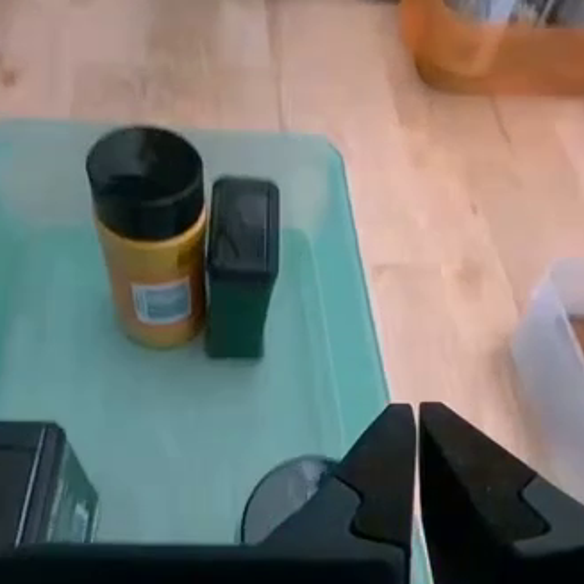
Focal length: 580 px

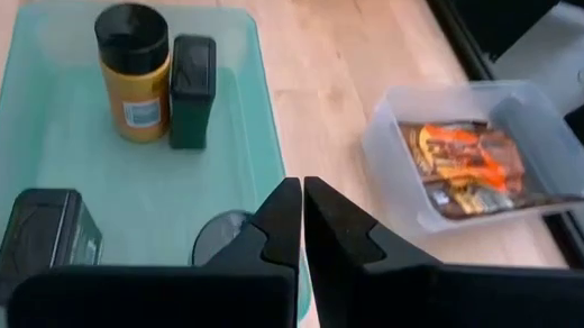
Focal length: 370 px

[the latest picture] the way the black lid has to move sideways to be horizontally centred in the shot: right.
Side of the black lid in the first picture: left.
